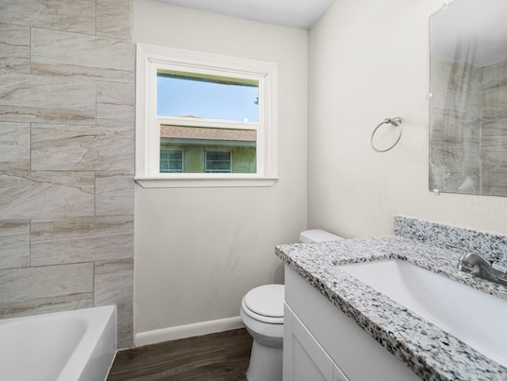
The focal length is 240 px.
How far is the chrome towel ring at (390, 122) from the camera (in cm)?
117.9
